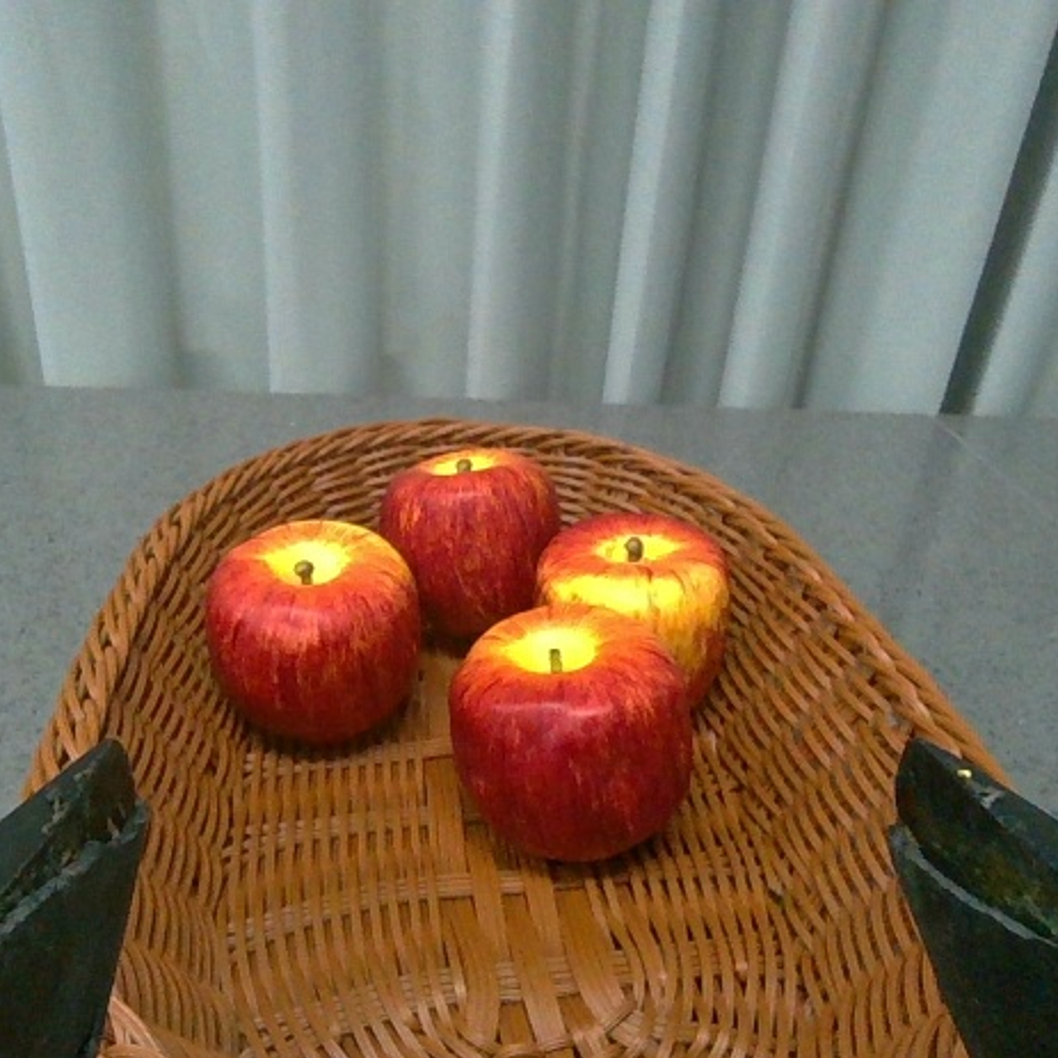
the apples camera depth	24.1 cm.
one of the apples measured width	6.7 cm.
